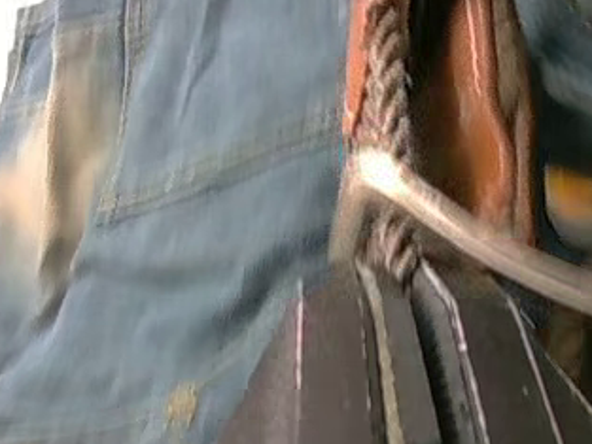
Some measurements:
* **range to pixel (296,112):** 9 inches
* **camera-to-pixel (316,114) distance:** 8 inches
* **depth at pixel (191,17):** 12 inches
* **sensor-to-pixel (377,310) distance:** 3 inches
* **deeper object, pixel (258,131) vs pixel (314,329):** pixel (258,131)
